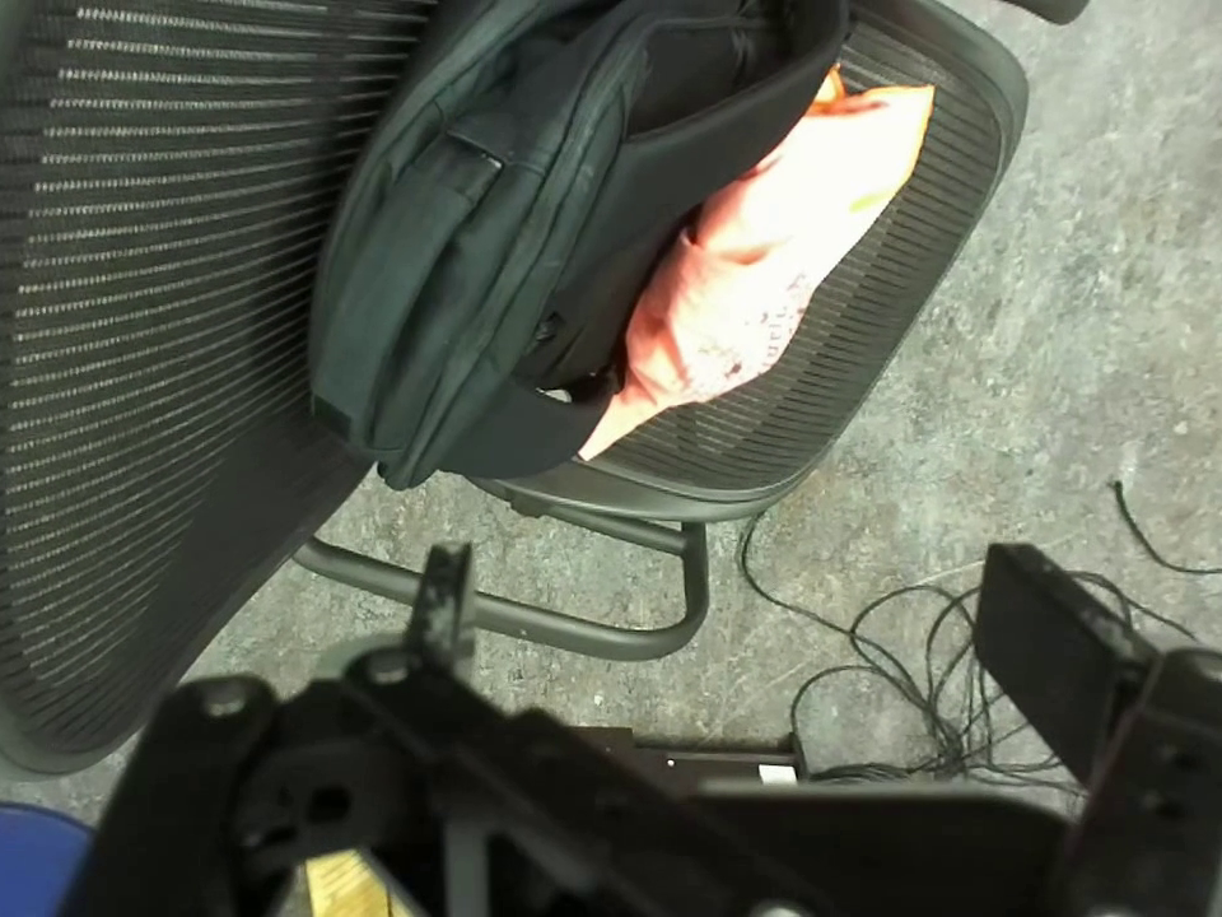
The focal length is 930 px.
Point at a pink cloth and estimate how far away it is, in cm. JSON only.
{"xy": [780, 224], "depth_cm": 62.8}
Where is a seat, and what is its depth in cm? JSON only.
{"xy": [102, 469], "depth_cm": 40.2}
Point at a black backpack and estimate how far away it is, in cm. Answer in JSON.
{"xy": [582, 110], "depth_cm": 38.2}
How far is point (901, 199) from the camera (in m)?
0.81
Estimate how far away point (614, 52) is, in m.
0.39
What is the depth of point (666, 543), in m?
0.94
